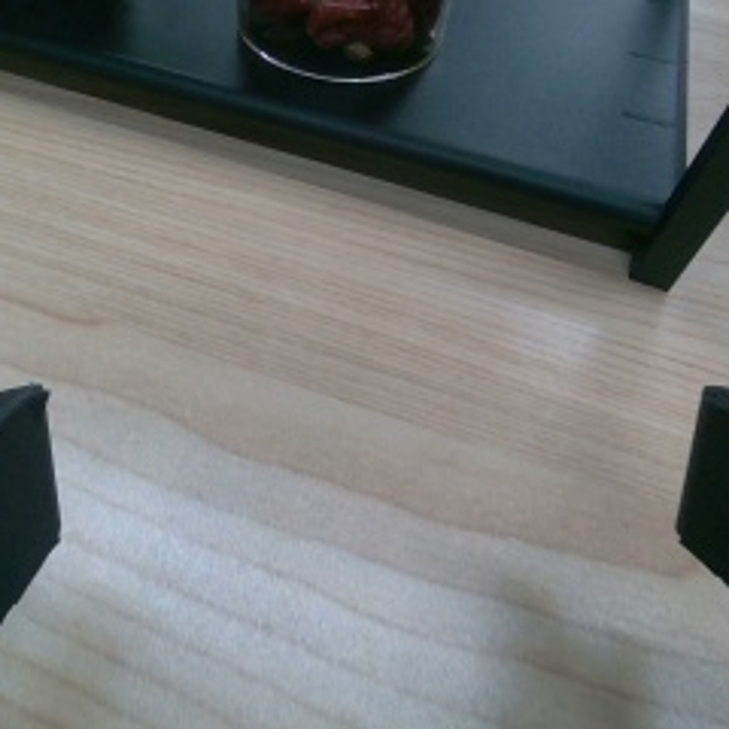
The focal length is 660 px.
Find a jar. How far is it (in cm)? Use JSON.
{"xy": [350, 41], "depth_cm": 18.5}
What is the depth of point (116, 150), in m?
0.180
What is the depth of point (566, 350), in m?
0.149
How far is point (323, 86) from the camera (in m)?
0.184
